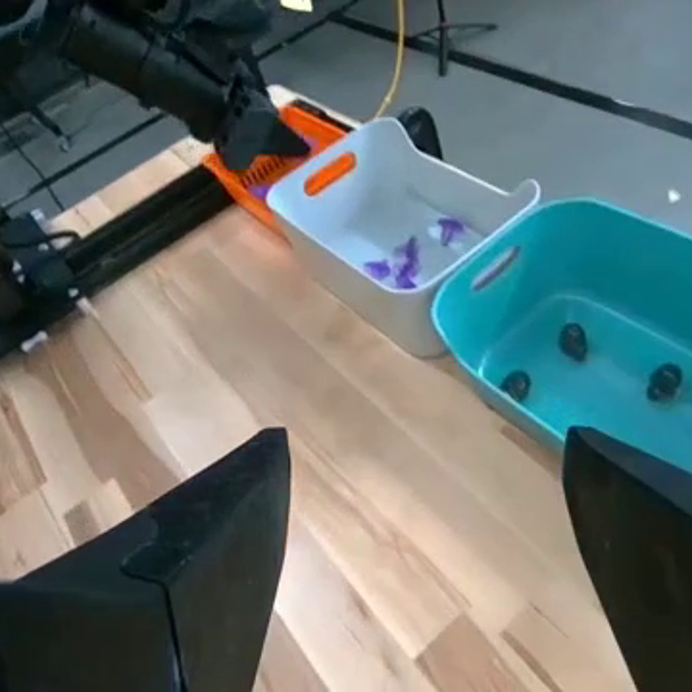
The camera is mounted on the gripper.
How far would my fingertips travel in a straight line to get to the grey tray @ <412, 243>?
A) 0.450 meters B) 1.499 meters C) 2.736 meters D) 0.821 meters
A)

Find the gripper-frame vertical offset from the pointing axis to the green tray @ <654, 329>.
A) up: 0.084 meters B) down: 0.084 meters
B)

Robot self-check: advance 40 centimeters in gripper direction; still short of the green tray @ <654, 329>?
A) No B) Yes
A)

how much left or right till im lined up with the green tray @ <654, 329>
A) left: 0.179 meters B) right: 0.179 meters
B)

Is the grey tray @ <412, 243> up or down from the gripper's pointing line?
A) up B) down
B)

